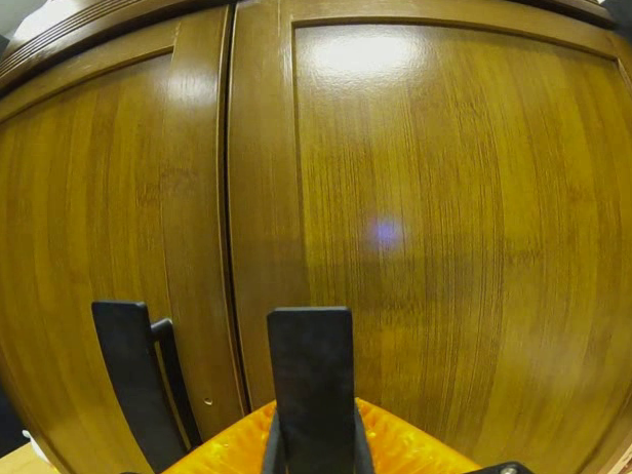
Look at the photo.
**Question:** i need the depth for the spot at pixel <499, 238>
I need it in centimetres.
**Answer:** About 14.6 centimetres.

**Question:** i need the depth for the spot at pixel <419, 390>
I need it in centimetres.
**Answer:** About 15.1 centimetres.

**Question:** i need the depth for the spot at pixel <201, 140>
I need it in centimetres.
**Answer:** About 14.5 centimetres.

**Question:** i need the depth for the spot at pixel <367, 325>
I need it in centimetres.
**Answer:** About 15.1 centimetres.

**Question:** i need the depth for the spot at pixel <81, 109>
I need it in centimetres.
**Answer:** About 15.2 centimetres.

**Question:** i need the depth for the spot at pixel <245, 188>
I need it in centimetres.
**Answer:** About 14.7 centimetres.

